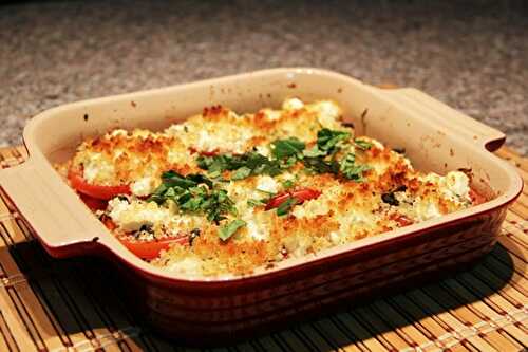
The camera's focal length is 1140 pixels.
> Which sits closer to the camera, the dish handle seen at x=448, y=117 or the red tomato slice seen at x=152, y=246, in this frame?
The dish handle seen at x=448, y=117 and the red tomato slice seen at x=152, y=246 differ in depth, and the closer of them is the red tomato slice.
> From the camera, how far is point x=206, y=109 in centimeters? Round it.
As far as I can tell, point x=206, y=109 is 68 centimeters from the camera.
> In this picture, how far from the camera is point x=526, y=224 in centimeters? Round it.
Point x=526, y=224 sits 63 centimeters from the camera.
